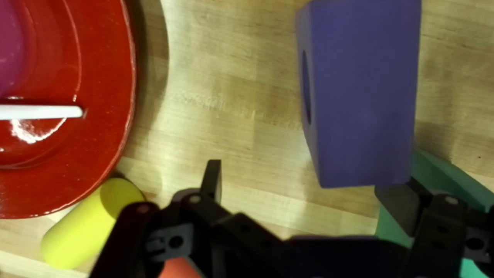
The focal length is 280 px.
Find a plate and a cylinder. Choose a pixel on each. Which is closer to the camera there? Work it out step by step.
Plate: pixel (106, 77), depth: about 17.8 cm
Cylinder: pixel (71, 241), depth: about 20.1 cm
Comparison: 17.8 < 20.1
Closer to the camera: plate
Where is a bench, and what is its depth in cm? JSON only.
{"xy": [216, 100], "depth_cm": 19.2}
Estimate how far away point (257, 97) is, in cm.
18.8
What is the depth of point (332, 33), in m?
0.101
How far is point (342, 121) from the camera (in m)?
0.111
